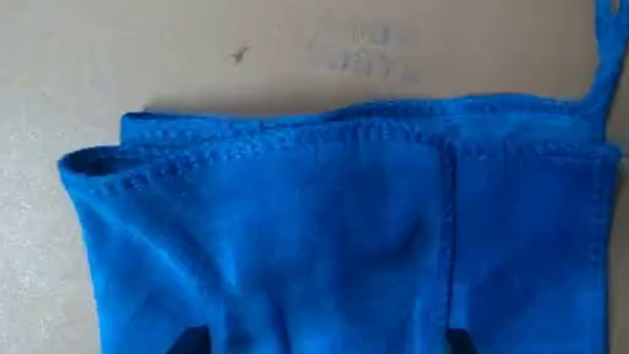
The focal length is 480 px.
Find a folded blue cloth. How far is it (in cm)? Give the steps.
Pixel: (328, 246)
Endpoints: (103, 350), (617, 176)
Size in the image = √((617 - 103)² + (350 - 176)²) = 543 px
True size ≈ 17.6 cm
Depth = focal length × true size / size in the image = 480 × 17.6 / 543 = 15.6 cm
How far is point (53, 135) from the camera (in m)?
0.152
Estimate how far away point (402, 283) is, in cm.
15.4
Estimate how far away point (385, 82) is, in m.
0.152
